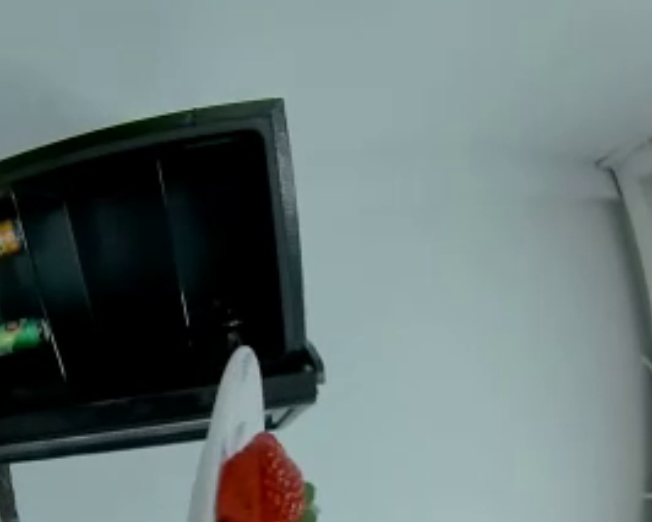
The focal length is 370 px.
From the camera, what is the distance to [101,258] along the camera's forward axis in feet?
2.05

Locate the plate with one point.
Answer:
[204, 491]

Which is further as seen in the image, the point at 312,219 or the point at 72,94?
the point at 312,219

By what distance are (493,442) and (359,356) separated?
615 mm

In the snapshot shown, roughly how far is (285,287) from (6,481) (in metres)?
1.21

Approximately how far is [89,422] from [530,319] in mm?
1523

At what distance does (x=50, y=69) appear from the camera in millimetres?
682

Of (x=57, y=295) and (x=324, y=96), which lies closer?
(x=57, y=295)

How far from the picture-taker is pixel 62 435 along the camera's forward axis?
1.283ft

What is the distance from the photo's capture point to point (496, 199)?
5.121 ft

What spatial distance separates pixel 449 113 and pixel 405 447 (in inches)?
42.20

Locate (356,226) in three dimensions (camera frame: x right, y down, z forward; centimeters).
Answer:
(10.3, -11.6, 135.1)

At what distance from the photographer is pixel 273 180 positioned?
0.51 meters

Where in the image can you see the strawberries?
(261, 503)

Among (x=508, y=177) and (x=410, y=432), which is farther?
(x=508, y=177)

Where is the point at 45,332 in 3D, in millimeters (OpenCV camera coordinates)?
(-519, 101, 562)

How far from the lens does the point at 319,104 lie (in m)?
1.09

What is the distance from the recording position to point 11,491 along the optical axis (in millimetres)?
766

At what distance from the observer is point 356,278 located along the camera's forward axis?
1284 mm
